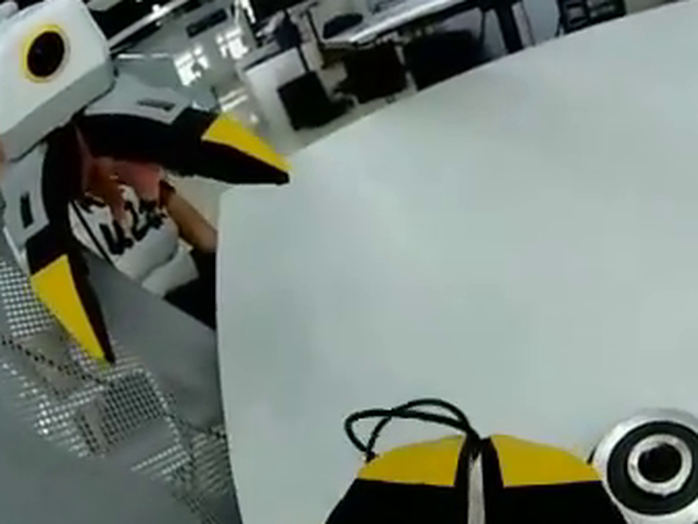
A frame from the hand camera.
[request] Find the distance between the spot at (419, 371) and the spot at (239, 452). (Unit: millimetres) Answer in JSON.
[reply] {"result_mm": 98}
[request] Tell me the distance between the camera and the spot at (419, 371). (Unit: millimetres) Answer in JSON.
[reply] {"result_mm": 190}
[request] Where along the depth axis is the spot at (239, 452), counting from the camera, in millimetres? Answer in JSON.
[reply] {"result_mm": 198}
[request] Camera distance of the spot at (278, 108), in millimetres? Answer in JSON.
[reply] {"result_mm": 3668}
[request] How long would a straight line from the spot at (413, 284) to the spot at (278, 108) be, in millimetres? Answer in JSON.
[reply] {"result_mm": 3737}
